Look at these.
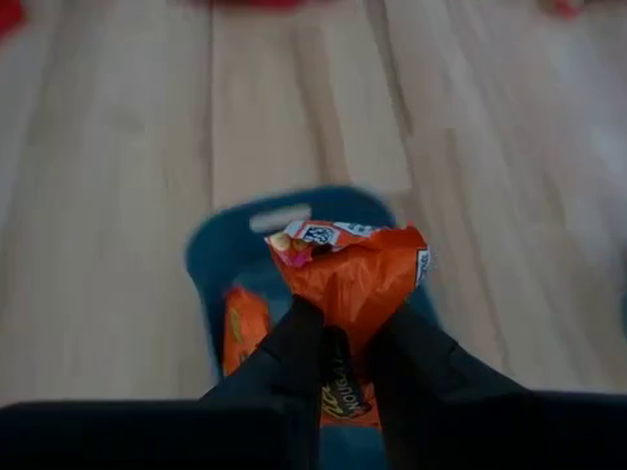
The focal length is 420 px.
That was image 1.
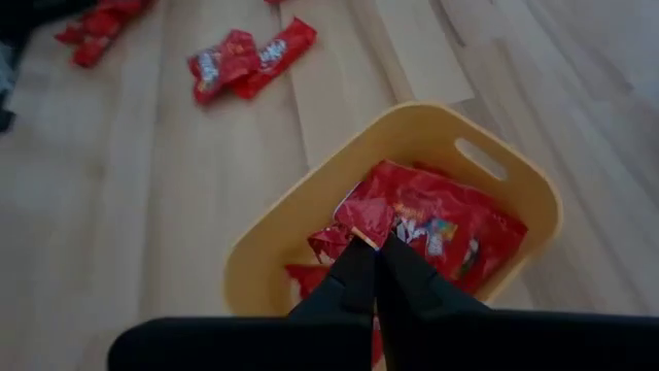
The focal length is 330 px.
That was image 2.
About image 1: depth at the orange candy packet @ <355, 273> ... 9 centimetres
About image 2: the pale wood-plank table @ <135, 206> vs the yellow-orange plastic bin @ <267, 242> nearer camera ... the yellow-orange plastic bin
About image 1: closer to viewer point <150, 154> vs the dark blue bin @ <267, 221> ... the dark blue bin @ <267, 221>
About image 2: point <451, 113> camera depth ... 18 centimetres
